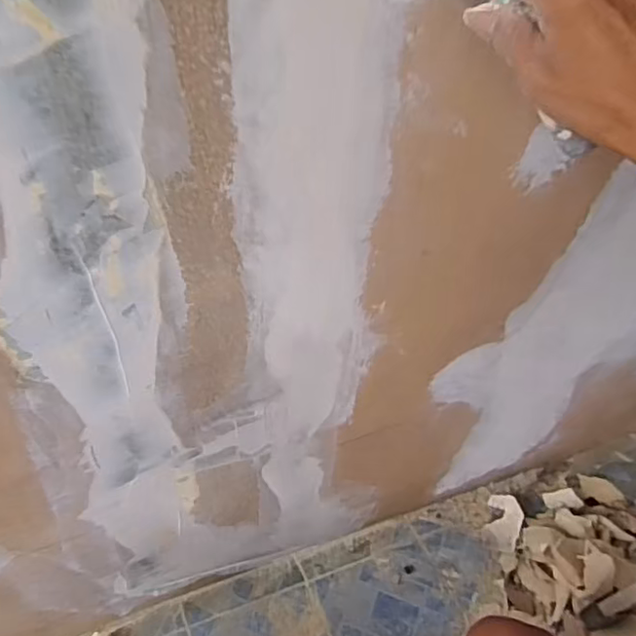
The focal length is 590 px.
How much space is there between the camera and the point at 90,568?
70.9 cm

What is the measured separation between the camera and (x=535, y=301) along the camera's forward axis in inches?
28.77

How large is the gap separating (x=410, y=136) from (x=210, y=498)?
48.4cm

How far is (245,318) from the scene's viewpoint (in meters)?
0.531

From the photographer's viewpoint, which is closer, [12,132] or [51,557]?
[12,132]

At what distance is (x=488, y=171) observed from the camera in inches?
21.85

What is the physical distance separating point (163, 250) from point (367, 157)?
0.570 ft

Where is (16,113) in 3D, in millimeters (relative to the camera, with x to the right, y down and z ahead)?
(-179, -120, 338)

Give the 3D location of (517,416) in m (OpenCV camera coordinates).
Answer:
(0.294, 0.153, 0.924)

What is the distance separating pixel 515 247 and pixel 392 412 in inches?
9.86

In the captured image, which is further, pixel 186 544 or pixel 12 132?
pixel 186 544

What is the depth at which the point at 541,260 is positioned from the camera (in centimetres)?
68.7

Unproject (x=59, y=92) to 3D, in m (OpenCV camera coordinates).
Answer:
(-0.154, -0.132, 0.342)

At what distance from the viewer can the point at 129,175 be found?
0.394m

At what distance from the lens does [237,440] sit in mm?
652

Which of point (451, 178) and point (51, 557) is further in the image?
point (51, 557)

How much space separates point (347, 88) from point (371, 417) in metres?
0.431

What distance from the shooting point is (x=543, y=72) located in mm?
347

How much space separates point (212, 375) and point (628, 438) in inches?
35.74

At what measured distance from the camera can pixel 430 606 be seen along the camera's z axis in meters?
0.917

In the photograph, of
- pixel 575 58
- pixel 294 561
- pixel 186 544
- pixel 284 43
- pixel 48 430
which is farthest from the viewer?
pixel 294 561

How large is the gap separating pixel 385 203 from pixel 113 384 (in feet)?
0.937

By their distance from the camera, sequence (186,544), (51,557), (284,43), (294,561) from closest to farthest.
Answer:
(284,43)
(51,557)
(186,544)
(294,561)
